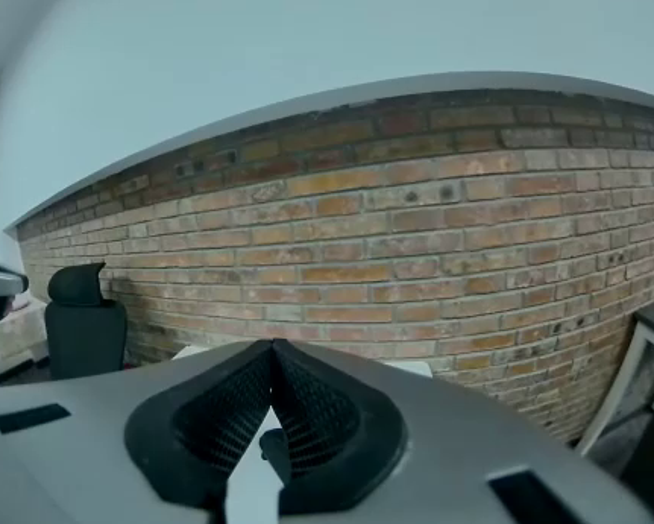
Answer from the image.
Between the point at <263, 99> and the point at <342, 242>, the object deeper in the scene is the point at <342, 242>.
Measured in 3D, the distance from the point at <434, 46> to the point at <263, 99> is 35.6 centimetres.
The photo places the point at <434, 46> at a depth of 31.9 centimetres.
From the camera's viewpoint, the closer of the point at <140, 356> and the point at <119, 157> is the point at <119, 157>.
Measured from the camera, the point at <211, 145> is 54.9 centimetres away.
The camera sees the point at <381, 312> at a depth of 62.8 centimetres.
The real-world distance between the point at <211, 145> and the point at <342, 242> is approximately 46.6 centimetres.
